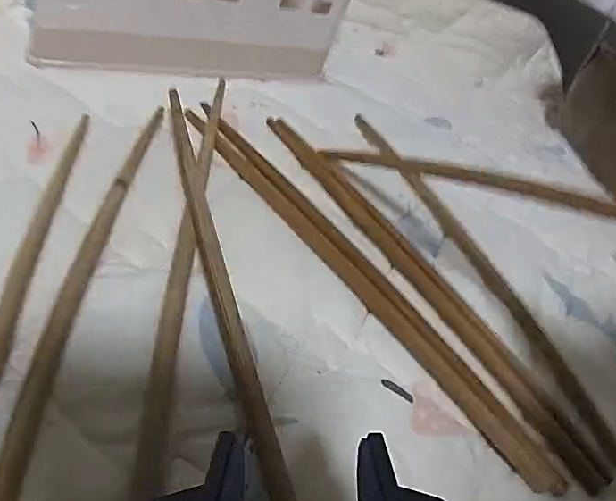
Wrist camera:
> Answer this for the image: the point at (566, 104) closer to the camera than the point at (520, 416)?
No.
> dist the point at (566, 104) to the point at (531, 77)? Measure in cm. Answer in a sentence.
Going straight from the point at (566, 104) to the point at (531, 77) covers 9.1 centimeters.
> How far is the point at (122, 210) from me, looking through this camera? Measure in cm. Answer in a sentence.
Along the camera's viewing axis, the point at (122, 210) is 21.3 centimeters out.
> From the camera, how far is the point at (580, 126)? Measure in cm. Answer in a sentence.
The distance between the camera and the point at (580, 126) comes out to 42.5 centimeters.
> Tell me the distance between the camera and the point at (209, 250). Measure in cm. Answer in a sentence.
The range from the camera to the point at (209, 250) is 20.6 centimeters.
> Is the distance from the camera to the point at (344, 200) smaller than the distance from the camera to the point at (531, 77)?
Yes.
